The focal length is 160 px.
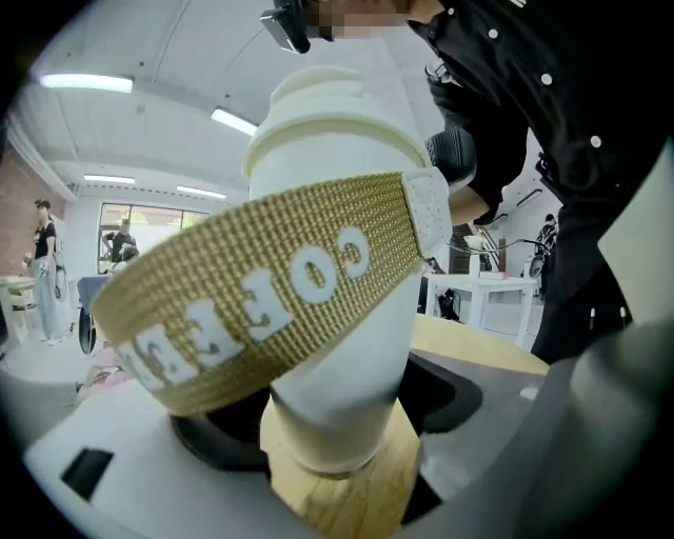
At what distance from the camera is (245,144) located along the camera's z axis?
2122mm

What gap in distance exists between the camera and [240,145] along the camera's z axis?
212.1 cm

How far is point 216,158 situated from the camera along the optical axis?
2.291 metres

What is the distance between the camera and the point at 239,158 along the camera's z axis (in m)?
2.462

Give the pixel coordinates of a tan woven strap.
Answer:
[253,291]

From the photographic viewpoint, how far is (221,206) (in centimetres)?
448.3

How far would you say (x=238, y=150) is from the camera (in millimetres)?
2217
